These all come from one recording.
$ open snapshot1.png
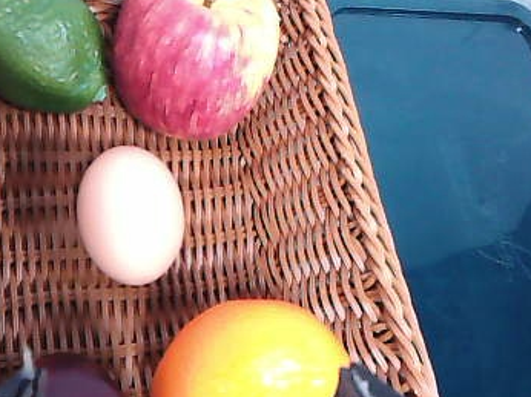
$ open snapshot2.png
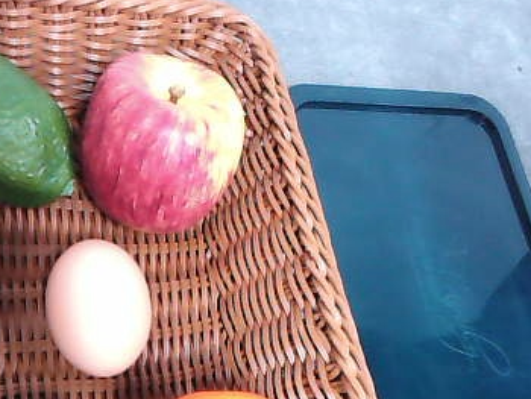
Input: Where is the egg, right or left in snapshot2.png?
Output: left
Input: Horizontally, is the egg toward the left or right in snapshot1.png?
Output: left
